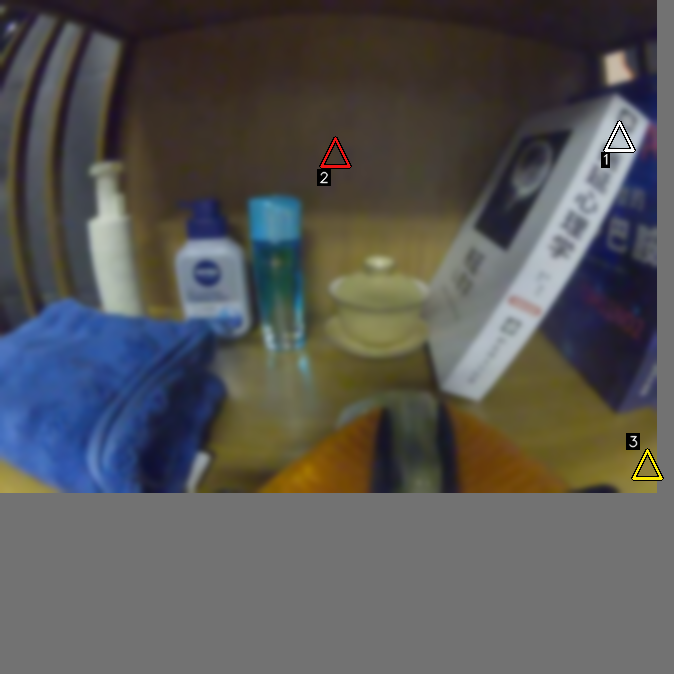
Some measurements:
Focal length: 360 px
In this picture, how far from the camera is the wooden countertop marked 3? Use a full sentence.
The z-distance from the camera to the wooden countertop marked 3 is 10.3cm.
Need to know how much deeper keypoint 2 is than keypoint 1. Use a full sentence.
Seen from the camera, keypoint 2 lies further off than keypoint 1 by about 17.7cm.
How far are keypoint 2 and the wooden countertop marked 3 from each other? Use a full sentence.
From keypoint 2 to the wooden countertop marked 3 it is 37.4cm.
